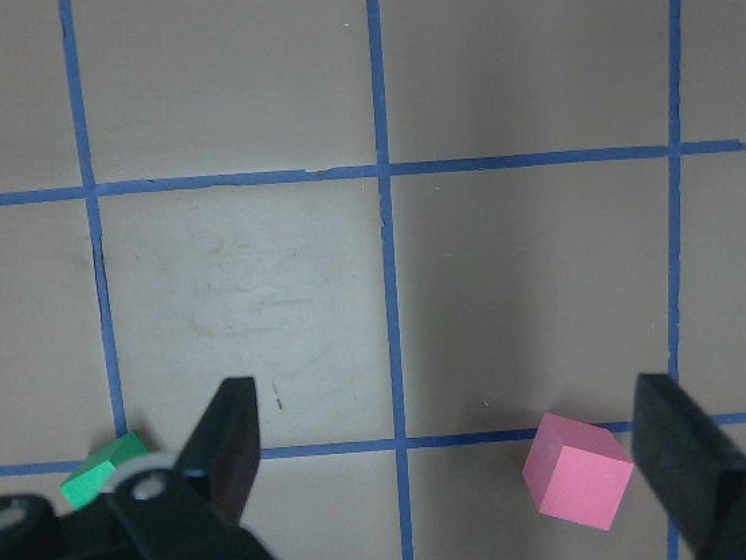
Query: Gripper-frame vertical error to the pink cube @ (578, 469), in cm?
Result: Move the gripper 20.6 centimeters down.
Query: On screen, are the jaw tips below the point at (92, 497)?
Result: No.
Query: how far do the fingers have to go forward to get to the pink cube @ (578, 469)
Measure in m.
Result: 0.293 meters ahead.
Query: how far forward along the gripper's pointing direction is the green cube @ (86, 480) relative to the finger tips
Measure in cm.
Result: 28.6 centimeters or so.
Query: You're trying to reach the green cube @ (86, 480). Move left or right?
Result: Left, that's it.
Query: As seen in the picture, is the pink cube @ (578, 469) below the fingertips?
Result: Yes.
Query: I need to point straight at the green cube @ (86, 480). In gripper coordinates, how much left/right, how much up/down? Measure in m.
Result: Shift 0.262 meters left and 0.217 meters down.
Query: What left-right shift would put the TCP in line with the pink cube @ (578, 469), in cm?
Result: Should be 12.1 centimeters right.
